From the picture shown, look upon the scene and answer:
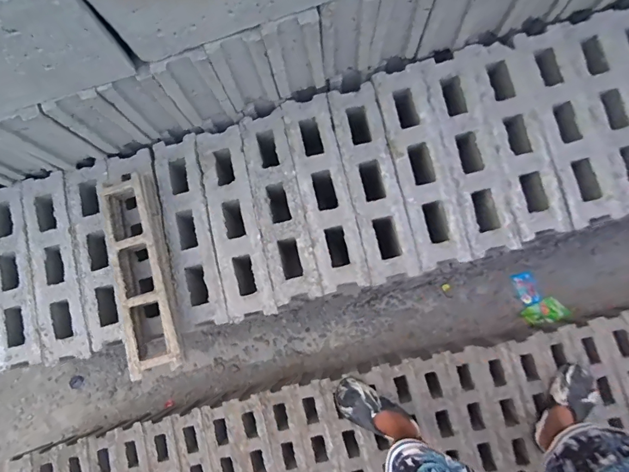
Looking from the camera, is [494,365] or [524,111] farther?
[494,365]

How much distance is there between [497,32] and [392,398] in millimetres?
1040

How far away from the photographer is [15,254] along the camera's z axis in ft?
2.875

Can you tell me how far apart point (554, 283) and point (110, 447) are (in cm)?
172.4

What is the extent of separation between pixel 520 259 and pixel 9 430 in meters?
2.291

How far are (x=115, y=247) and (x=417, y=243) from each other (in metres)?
0.582

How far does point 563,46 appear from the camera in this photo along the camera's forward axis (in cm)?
81.0

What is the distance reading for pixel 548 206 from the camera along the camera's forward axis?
782 mm

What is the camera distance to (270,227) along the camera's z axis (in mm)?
824

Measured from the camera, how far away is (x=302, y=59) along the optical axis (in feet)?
2.448

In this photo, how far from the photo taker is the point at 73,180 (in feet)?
2.931

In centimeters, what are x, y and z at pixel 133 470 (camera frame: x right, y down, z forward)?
(-59.2, 76.9, 132.1)

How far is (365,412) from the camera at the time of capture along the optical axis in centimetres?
122.8

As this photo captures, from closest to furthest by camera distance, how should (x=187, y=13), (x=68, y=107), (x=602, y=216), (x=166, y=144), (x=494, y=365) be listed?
(x=187, y=13) < (x=68, y=107) < (x=602, y=216) < (x=166, y=144) < (x=494, y=365)

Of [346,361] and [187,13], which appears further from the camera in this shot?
[346,361]

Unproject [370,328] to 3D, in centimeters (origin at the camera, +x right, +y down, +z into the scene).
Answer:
(22.1, 36.5, 158.6)

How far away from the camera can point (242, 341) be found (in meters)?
1.635

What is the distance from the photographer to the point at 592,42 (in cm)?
82.3

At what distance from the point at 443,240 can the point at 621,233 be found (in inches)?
51.12

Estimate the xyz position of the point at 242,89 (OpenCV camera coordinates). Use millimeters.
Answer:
(-143, -292, 804)

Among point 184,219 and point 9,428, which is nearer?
point 184,219

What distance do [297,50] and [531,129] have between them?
480 mm

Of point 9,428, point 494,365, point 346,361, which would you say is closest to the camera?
point 494,365
